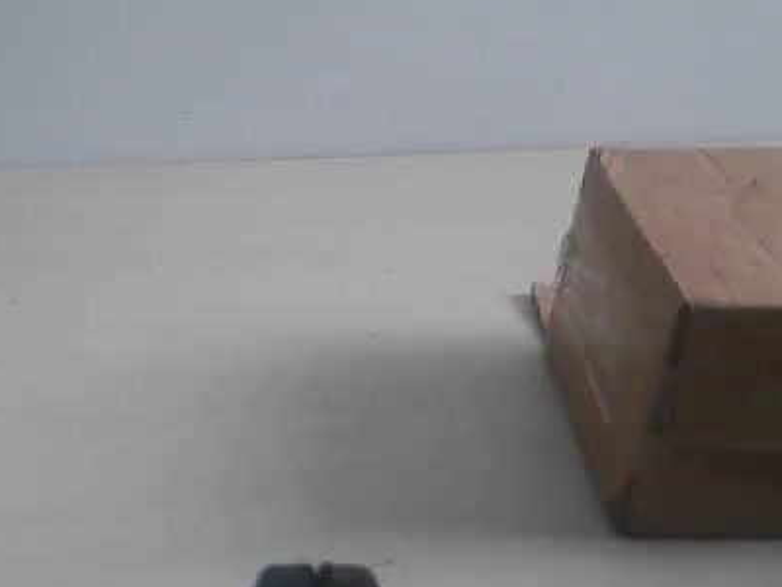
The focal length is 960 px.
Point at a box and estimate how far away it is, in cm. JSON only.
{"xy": [759, 345], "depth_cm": 31.5}
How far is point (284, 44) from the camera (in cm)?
63.3
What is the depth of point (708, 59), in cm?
66.9
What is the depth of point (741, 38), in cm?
66.2
